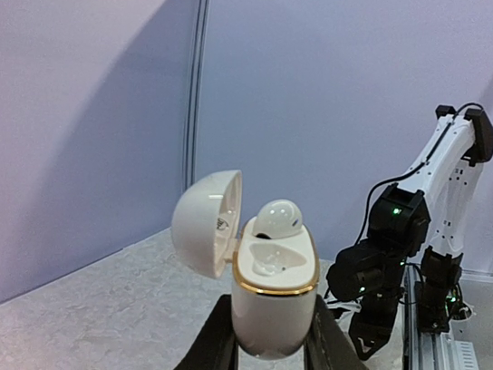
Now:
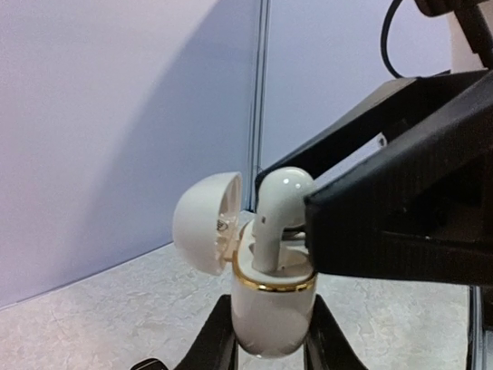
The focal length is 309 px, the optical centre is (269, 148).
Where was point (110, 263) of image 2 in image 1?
[49, 277]
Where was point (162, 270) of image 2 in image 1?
[100, 283]
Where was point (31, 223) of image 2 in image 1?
out of view
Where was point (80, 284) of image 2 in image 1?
[20, 299]
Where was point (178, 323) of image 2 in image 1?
[116, 335]
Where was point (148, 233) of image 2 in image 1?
[85, 246]
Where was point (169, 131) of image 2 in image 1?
[103, 145]
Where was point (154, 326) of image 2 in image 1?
[94, 339]
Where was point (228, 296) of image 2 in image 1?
on the gripper
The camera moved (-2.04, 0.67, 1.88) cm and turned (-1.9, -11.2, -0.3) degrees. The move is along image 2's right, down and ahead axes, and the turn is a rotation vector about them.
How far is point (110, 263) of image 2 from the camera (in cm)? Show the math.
Same point in image 1: (49, 277)
Lens distortion: too large to triangulate
Depth ~ 60.4 cm
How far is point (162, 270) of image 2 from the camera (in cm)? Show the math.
Same point in image 1: (100, 283)
Lens distortion: too large to triangulate
Depth ~ 61.0 cm
